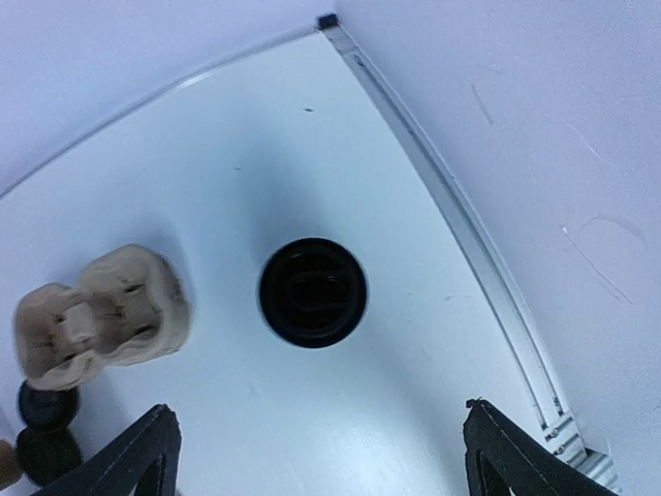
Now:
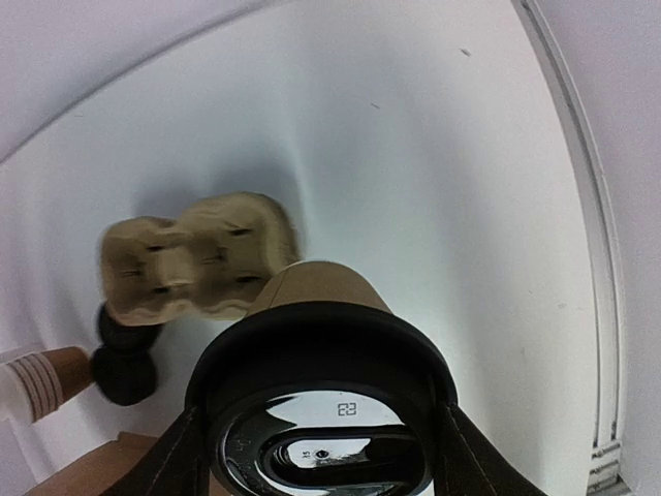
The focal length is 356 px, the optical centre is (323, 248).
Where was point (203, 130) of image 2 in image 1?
[100, 214]
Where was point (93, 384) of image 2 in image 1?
[23, 476]
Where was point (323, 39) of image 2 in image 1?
[193, 124]
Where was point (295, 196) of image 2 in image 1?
[181, 257]
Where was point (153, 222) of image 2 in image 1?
[59, 287]
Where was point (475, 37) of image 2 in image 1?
[317, 97]
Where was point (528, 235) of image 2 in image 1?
[393, 245]
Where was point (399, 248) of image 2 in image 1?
hidden
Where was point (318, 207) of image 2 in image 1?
[201, 262]
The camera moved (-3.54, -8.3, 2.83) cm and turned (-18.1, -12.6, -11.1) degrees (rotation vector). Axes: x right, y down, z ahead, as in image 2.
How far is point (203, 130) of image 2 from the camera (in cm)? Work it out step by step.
Same point in image 1: (100, 214)
Lens distortion: too large to triangulate
Depth by eye ≈ 38.2 cm
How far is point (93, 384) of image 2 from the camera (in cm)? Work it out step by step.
Same point in image 1: (23, 476)
Lens distortion: too large to triangulate
Depth by eye ≈ 44.4 cm
